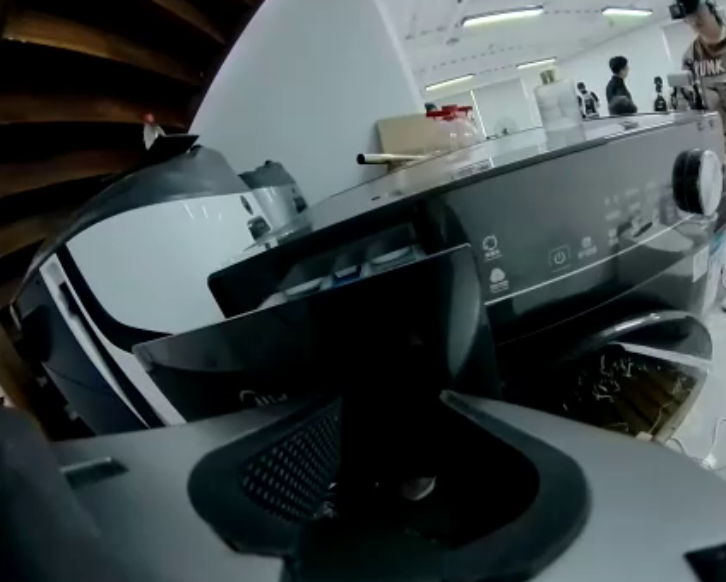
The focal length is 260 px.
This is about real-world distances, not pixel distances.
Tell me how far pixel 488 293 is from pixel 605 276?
3.94 inches

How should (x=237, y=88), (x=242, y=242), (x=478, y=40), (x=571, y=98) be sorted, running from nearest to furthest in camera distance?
(x=571, y=98)
(x=242, y=242)
(x=237, y=88)
(x=478, y=40)

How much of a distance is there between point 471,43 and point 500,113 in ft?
6.668

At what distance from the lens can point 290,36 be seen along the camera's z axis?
3.516 ft

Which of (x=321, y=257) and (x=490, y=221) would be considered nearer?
(x=490, y=221)

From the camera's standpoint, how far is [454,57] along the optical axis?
3.310 m

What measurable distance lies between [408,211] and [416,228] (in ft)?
0.043

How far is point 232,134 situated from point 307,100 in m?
0.512

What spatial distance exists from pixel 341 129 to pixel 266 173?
2.038 ft

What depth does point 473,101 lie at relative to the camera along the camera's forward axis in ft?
14.344

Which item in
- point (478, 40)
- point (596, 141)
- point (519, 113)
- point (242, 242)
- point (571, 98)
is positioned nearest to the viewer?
point (596, 141)

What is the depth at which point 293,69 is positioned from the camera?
117.5 cm

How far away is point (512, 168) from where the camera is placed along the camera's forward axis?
141 millimetres

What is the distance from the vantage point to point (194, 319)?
411mm

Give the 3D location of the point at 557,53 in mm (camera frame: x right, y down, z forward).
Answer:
(3401, -4192, 2707)

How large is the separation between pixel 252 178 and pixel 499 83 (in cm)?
603.9

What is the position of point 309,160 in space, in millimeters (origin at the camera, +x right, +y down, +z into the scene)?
(-341, -795, 1448)

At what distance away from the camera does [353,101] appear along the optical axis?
129.0cm

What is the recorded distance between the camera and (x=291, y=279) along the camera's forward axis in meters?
0.204

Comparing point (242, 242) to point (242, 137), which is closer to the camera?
point (242, 242)

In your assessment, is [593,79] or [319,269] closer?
[319,269]

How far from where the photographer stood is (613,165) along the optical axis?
0.124 m

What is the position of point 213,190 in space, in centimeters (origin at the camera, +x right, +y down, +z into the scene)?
(-29.8, -19.1, 44.9)
